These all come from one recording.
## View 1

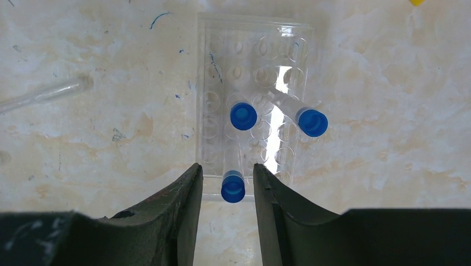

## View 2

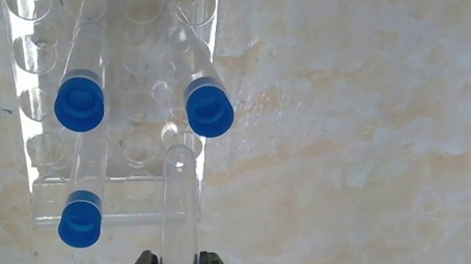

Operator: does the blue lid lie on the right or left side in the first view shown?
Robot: right
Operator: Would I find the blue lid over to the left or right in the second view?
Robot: left
